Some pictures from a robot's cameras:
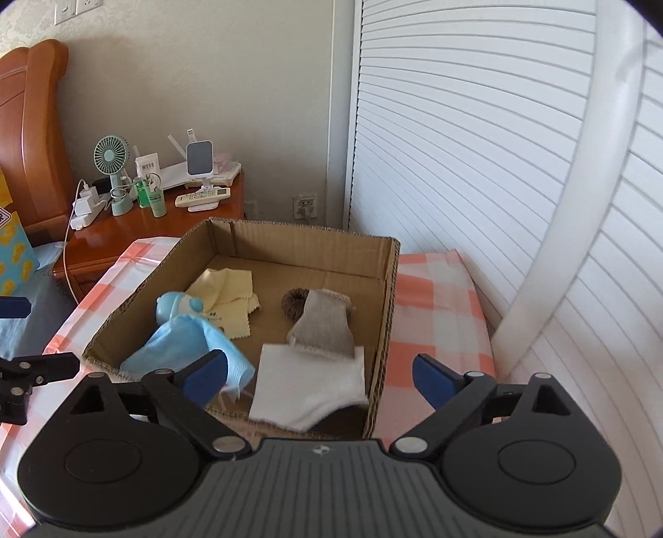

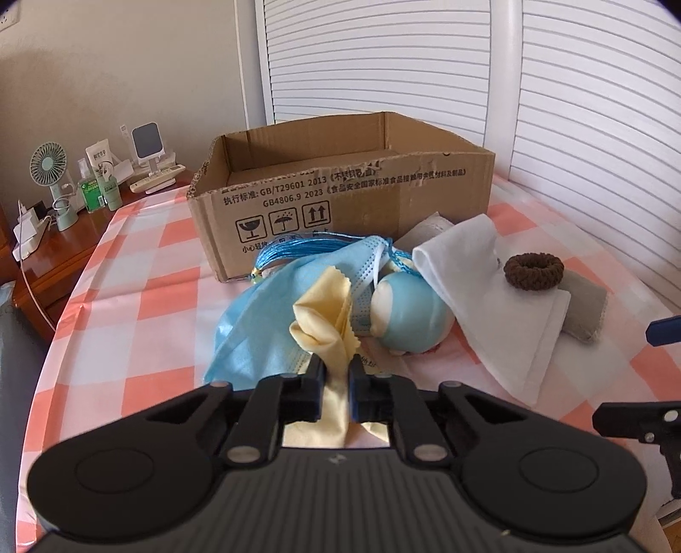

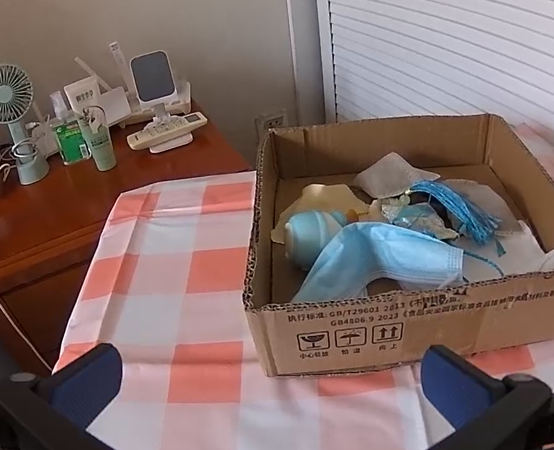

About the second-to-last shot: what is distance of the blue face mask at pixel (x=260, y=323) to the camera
6.4 inches.
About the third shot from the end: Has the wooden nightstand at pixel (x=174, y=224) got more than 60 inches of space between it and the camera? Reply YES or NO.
NO.
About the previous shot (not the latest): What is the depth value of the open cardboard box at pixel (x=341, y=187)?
8.6 inches.
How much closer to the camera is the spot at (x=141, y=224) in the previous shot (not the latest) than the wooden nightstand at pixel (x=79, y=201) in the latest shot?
11.9 inches.
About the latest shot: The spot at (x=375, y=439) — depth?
10.8 inches.
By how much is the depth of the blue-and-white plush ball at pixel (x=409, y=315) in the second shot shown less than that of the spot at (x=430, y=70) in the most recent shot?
22.2 inches.
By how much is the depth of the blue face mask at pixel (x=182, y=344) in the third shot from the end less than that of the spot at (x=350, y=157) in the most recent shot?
8.8 inches.
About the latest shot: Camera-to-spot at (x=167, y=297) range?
15.6 inches.
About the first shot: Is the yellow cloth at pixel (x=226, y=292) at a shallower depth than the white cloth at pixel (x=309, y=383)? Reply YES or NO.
NO.
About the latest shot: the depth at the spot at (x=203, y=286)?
16.0 inches.
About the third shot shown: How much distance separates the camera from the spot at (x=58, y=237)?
23.0 inches.
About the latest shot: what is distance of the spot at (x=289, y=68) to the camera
41.5 inches.
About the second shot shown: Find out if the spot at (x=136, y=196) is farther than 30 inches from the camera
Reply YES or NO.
NO.
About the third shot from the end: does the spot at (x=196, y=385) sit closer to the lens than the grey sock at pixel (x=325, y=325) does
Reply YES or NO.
YES.
